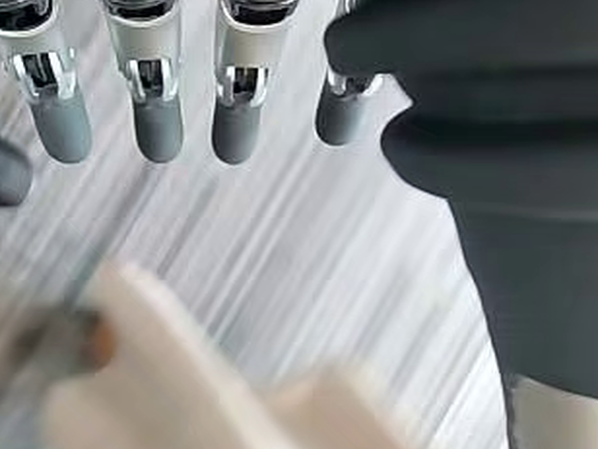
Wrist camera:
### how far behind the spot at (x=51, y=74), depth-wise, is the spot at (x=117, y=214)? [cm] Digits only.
47.8

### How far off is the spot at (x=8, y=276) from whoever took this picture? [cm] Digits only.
56.6

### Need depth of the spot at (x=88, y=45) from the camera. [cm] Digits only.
58.2

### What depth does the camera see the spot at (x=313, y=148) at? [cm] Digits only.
71.6

